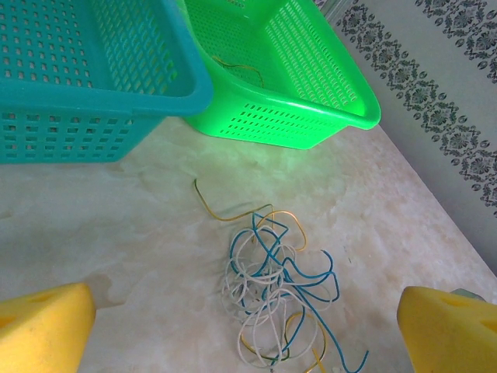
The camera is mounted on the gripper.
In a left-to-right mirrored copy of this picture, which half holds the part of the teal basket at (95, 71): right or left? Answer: right
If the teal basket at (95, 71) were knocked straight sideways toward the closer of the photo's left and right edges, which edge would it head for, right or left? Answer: left
